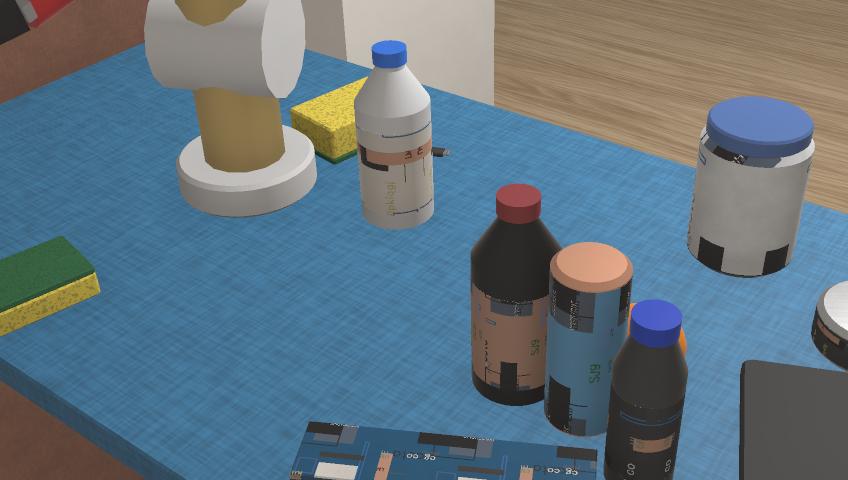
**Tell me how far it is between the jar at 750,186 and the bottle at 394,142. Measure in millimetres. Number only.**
297

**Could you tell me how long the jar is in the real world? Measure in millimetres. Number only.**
148

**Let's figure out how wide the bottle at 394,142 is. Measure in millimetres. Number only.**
66

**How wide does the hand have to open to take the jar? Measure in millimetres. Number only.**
85

